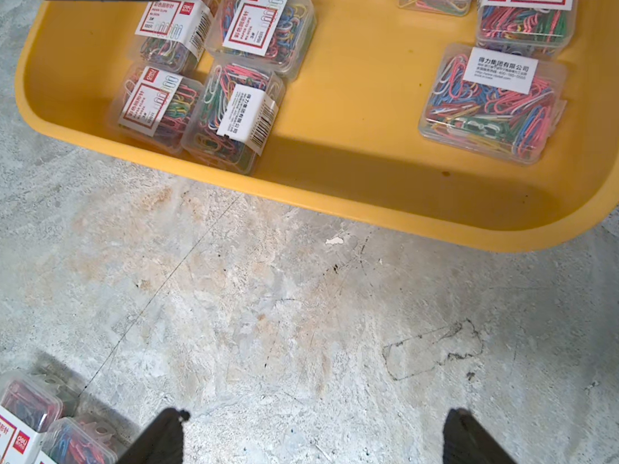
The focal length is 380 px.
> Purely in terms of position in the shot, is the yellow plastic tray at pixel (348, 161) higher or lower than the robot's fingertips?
higher
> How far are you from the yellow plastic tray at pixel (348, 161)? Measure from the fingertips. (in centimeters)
18.3 cm
